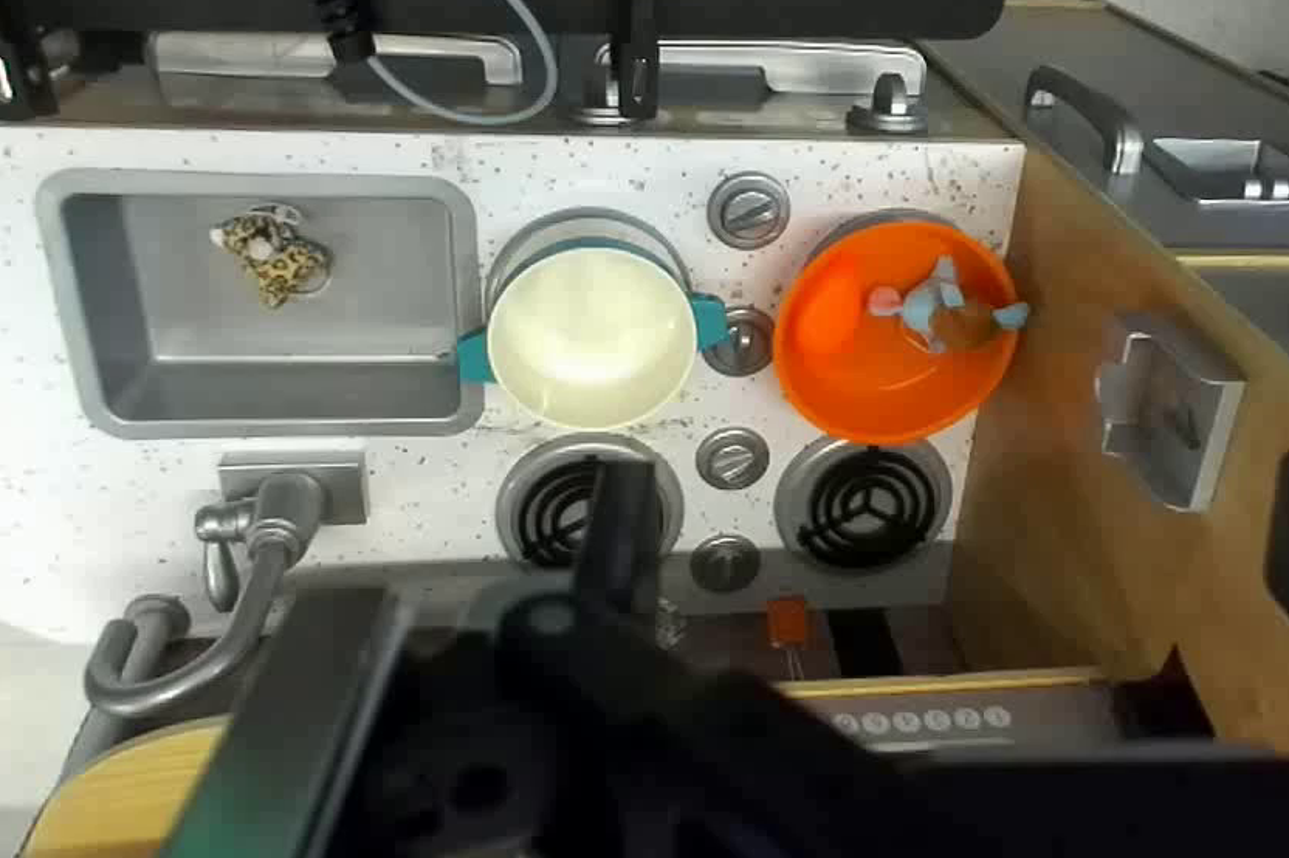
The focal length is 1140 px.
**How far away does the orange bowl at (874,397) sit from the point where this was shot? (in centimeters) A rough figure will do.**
74

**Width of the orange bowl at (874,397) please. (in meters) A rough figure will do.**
0.15

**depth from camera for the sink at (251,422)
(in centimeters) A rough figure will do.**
78

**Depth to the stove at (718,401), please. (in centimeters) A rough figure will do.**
78

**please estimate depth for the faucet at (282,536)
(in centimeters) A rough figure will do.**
75

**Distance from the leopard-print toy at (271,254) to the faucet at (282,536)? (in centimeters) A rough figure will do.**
19

